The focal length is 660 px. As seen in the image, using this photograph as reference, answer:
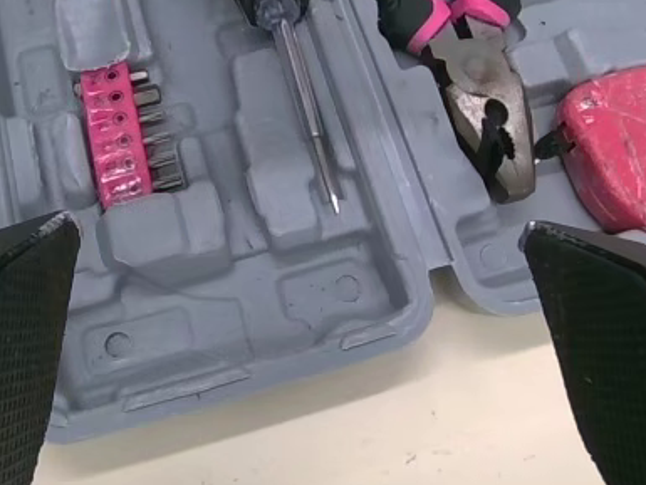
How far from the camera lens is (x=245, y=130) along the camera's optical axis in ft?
0.66

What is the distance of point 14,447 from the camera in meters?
0.07

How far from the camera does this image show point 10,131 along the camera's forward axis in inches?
7.71

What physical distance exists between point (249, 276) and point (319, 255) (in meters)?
0.02

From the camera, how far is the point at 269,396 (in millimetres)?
197

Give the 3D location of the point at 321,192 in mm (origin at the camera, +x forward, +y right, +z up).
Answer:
(200, -1, 15)

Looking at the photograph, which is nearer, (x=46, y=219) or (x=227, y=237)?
(x=46, y=219)

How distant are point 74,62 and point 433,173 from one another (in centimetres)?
11.7

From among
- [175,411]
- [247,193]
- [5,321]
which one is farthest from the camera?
[247,193]

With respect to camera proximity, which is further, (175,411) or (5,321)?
(175,411)

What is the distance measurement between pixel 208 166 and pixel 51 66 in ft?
0.22

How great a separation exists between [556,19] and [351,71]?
0.08 m

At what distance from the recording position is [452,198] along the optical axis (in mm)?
202

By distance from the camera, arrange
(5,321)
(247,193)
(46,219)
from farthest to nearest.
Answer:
(247,193), (46,219), (5,321)

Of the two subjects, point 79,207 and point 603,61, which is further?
point 603,61

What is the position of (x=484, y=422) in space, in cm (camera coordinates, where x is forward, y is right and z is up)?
(20.3, 4.6, -5.2)

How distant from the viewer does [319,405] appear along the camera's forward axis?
19.9 centimetres

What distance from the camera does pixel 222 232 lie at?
192 mm

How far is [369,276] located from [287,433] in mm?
52

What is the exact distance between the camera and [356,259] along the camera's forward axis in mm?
203

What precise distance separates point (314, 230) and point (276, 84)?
4.8cm

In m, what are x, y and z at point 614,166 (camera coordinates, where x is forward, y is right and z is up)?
(0.206, 0.087, 0.023)

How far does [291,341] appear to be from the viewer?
0.20 meters
